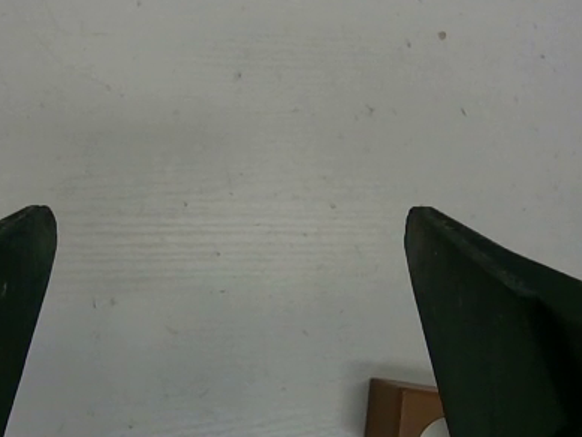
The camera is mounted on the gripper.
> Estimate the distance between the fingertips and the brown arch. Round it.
0.16 m
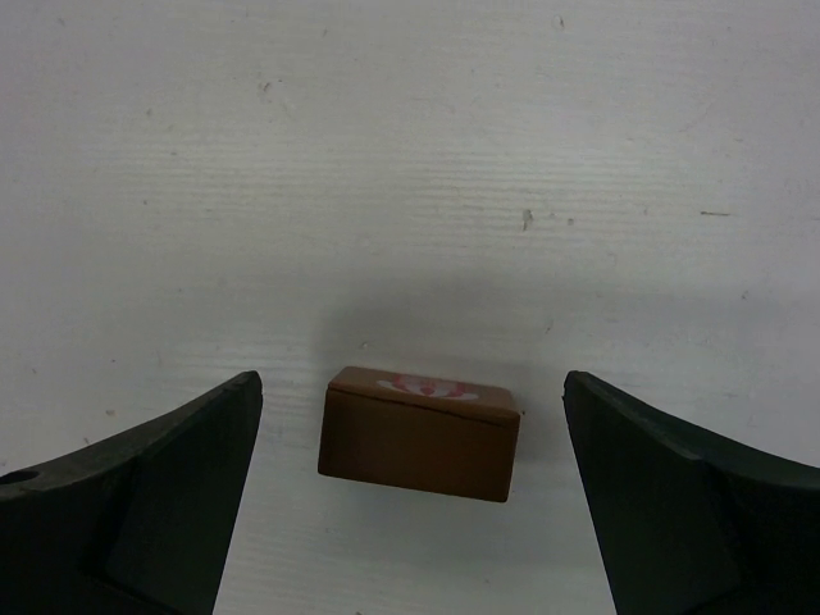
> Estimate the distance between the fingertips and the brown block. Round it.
0.02 m
